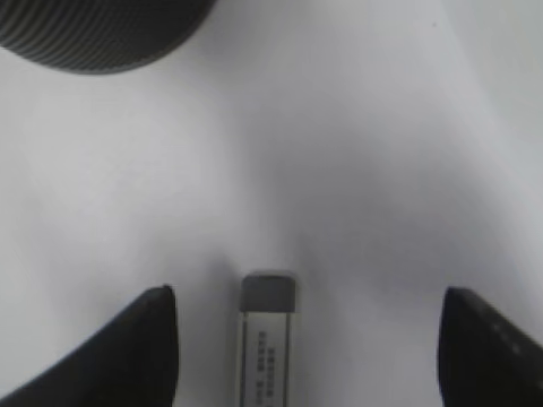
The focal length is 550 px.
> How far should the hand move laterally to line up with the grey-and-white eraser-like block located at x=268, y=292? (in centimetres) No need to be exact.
1 to the left
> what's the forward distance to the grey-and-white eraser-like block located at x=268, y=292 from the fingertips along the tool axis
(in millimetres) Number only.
34
